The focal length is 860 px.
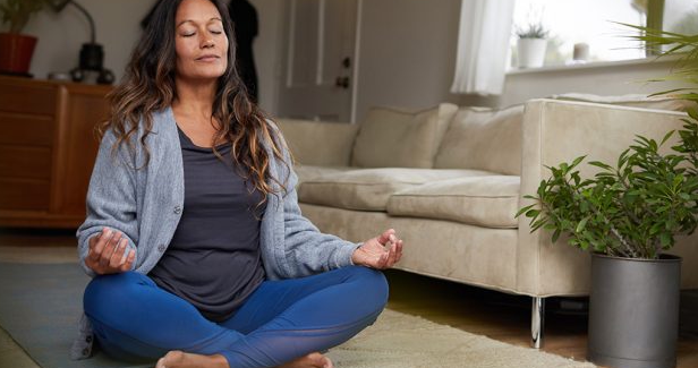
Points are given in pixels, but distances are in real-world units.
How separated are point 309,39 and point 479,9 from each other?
2.37 meters

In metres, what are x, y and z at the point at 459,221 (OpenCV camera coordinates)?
(0.35, 0.12, 2.72)

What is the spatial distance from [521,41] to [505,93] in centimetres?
28

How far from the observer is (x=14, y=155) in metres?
5.15

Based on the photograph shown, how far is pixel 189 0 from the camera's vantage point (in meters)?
1.86

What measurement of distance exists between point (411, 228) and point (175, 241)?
4.10 feet

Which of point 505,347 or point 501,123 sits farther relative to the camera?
point 501,123

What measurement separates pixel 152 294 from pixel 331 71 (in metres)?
4.53

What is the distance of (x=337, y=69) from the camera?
5974 millimetres

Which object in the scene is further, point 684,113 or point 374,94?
point 374,94

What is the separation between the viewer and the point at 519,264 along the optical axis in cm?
244

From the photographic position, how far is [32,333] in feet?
7.26

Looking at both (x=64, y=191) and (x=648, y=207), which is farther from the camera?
(x=64, y=191)

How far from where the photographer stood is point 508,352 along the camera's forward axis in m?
2.26

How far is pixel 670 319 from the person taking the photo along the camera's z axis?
219cm

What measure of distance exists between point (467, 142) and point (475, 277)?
126cm

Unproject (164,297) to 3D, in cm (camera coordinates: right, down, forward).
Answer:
(-35, 22, 165)

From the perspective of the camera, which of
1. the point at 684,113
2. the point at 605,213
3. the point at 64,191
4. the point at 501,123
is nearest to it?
the point at 605,213

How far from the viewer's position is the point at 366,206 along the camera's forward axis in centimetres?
321

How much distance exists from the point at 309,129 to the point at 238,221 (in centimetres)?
272

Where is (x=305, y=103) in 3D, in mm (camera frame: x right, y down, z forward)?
(-320, -590, 6342)

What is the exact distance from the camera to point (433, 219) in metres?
2.85

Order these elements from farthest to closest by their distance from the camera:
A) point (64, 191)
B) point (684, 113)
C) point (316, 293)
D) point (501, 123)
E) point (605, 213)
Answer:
point (64, 191) > point (501, 123) > point (684, 113) > point (605, 213) > point (316, 293)
